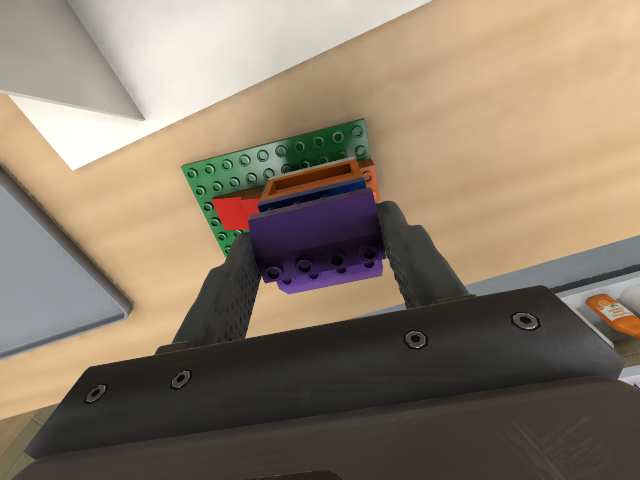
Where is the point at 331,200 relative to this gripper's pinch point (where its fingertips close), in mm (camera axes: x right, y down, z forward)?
(7, -16, -11)

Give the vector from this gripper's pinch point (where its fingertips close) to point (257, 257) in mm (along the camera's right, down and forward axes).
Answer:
(-29, 12, -11)

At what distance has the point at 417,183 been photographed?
262mm

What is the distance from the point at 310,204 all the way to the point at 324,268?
0.033m

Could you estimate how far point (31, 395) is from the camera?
41.9 cm

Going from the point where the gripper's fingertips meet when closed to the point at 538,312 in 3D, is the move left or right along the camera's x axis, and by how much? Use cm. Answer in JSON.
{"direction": "right", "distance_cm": 4.4}

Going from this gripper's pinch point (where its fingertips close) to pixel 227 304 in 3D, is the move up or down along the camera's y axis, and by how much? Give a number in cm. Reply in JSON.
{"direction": "down", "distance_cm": 2.7}

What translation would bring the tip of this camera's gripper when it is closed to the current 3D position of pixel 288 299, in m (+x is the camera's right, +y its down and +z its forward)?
(-0.035, 0.072, 0.178)

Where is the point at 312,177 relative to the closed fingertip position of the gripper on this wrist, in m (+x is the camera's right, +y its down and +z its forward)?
(-0.004, -0.040, 0.046)

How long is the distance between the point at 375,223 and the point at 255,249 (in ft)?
0.197

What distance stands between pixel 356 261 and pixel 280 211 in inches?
1.80

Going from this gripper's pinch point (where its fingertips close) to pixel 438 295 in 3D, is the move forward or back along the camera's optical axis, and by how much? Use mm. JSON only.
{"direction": "back", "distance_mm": 71}

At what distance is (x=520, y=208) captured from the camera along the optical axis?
0.905 ft

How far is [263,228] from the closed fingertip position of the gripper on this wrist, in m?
0.028

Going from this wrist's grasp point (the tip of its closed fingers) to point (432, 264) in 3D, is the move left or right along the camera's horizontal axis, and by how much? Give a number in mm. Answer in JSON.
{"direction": "right", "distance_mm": 38}

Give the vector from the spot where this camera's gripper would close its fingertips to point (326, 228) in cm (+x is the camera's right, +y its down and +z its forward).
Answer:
(0.5, -0.2, -1.4)

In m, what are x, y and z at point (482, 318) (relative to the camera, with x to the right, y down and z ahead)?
(0.033, 0.016, 0.058)

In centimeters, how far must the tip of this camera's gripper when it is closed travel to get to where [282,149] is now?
11.6

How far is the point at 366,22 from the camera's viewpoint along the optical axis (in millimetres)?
199

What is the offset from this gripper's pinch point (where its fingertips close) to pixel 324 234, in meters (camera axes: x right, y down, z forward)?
(0.004, 0.001, -0.014)
